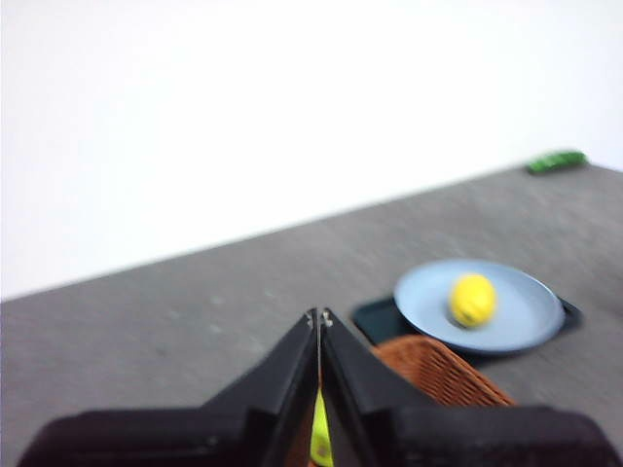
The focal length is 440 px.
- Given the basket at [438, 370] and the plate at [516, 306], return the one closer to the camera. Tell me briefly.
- The basket is nearer.
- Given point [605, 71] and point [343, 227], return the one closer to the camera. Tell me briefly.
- Point [343, 227] is nearer.
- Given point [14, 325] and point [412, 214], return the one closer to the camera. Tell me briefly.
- Point [14, 325] is nearer.
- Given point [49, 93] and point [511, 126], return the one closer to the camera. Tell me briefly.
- Point [49, 93] is nearer.
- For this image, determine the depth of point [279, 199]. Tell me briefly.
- Point [279, 199] sits about 861 mm away.
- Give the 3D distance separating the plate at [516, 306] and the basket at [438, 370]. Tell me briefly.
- Close to 214 mm.
